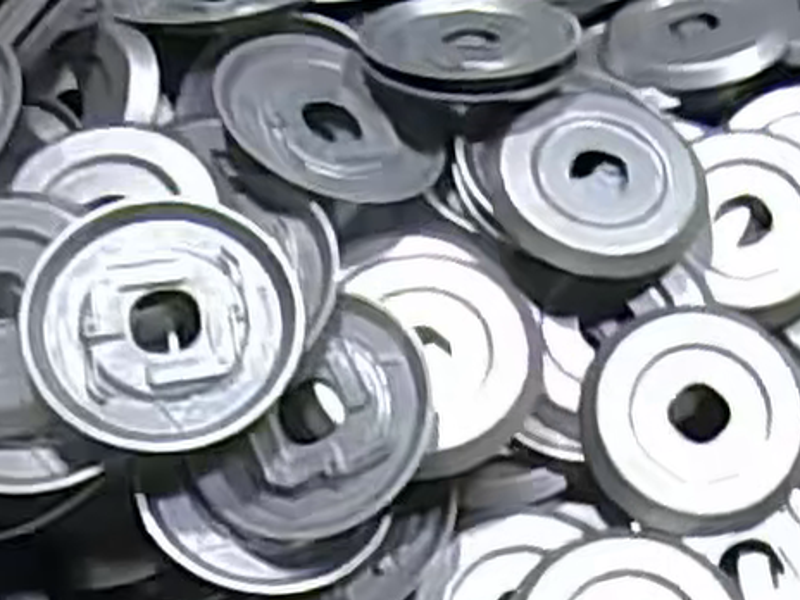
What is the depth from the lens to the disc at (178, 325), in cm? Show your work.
Opposite edges: (18, 325), (304, 325)
Real size across the view ≈ 9.3 cm
Size in pixels = 304 − 18 = 286 px
Focal length ≈ 1280 px
Depth = focal length × real size ÷ size in pixels = 1280 × 9.3 ÷ 286 = 41.6 cm
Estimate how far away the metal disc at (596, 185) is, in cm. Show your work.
Opposite edges: (488, 185), (705, 185)
Real size across the view ≈ 8.2 cm
Size in pixels = 705 − 488 = 217 px
Depth = focal length × real size ÷ size in pixels = 1280 × 8.2 ÷ 217 = 48.4 cm
